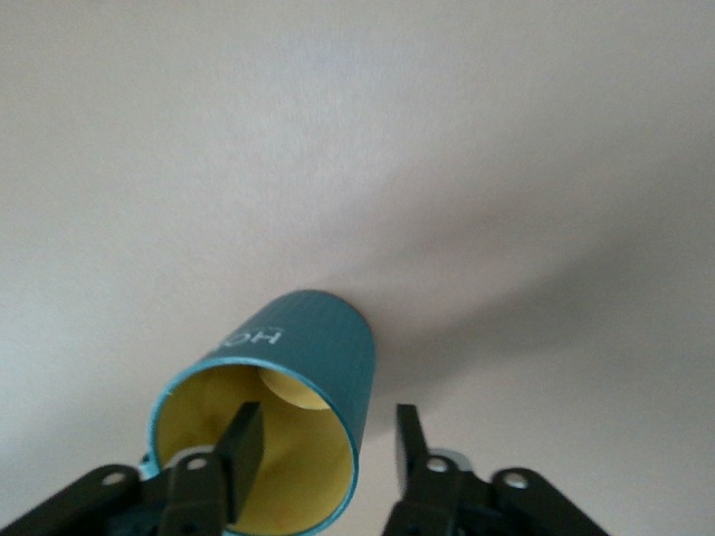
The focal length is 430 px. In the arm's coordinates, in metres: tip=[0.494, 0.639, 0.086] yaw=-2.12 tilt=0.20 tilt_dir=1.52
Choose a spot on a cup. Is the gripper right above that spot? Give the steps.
Cup: at (307, 341)
Where the gripper would land: (365, 343)
Error right in the image ≈ -0.014 m
Error up in the image ≈ 0.025 m
Image right, in the arm's axes = (cos(yaw), sin(yaw)) = (cos(-2.12), sin(-2.12)) = (-0.522, -0.853)
Image up, in the arm's axes = (-sin(yaw), cos(yaw)) = (0.853, -0.522)
Move = error right × image right + error up × image up = -0.014 × (-0.522, -0.853) + 0.025 × (0.853, -0.522) = (0.029, -0.001) m
Target = tip + move = (0.494, 0.639) + (0.029, -0.001) = (0.523, 0.638) m
Distance to move = √(0.029² + (-0.001)²) = 0.029 m
Lined up (within 0.02 m)? 0.029 ≥ 0.02, so no
